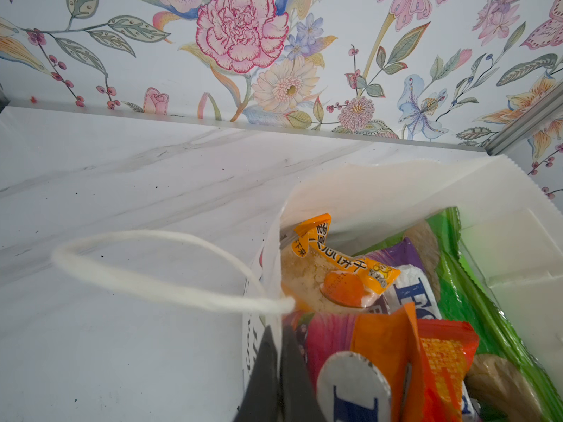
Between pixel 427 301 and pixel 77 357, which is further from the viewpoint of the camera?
pixel 77 357

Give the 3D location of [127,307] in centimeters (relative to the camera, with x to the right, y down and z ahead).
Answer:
(-19.8, 11.6, 30.5)

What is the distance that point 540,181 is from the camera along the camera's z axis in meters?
0.622

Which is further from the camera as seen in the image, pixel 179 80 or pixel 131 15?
pixel 179 80

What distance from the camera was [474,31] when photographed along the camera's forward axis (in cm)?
45.8

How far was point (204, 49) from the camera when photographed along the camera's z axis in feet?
1.381

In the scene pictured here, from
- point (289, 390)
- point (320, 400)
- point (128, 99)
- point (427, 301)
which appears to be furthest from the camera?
point (128, 99)

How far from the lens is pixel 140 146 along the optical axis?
1.416ft

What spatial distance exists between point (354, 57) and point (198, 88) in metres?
0.319

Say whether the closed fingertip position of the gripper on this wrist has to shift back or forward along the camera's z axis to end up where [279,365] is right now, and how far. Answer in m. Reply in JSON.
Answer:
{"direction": "back", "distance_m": 0.019}

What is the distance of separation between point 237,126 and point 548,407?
1.787ft

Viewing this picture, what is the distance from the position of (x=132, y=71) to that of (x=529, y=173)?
0.987 meters

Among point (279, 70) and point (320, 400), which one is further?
point (279, 70)

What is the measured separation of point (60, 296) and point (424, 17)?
704 millimetres

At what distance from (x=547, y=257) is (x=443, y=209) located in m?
0.062

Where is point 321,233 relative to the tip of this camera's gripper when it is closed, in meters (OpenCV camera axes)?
(0.032, -0.033, 0.086)

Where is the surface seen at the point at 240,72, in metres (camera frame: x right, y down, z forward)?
(-0.082, -0.257, 0.463)

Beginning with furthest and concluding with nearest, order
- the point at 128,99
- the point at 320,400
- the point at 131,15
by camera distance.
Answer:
1. the point at 128,99
2. the point at 131,15
3. the point at 320,400

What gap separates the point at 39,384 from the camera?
0.835 ft

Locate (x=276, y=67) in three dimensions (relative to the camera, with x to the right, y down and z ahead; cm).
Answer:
(-1.1, -26.7, 46.5)

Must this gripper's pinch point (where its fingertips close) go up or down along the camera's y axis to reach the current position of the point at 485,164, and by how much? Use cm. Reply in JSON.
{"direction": "up", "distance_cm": 7.8}

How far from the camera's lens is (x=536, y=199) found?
0.149 meters

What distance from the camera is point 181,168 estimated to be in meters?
0.428

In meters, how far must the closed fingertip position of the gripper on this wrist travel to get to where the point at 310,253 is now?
0.087

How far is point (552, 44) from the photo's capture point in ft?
1.612

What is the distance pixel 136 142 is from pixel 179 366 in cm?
36.0

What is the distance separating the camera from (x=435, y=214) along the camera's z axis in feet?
0.636
